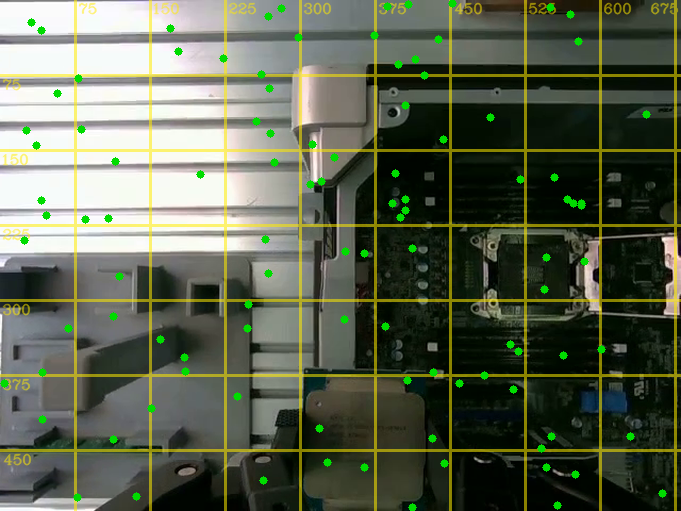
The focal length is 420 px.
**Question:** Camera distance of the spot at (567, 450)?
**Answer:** 27.7 cm

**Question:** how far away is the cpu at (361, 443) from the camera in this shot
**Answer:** 14.9 cm

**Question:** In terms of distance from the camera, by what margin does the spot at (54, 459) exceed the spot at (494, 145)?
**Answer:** 5.7 cm

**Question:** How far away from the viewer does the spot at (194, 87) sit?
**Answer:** 37.9 cm

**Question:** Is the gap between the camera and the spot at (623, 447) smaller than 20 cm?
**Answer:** no

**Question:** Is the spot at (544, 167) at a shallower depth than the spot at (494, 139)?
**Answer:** no

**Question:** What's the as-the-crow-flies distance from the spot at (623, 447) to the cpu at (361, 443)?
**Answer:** 30.8 cm

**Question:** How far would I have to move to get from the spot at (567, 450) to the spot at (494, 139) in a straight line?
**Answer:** 21.2 cm

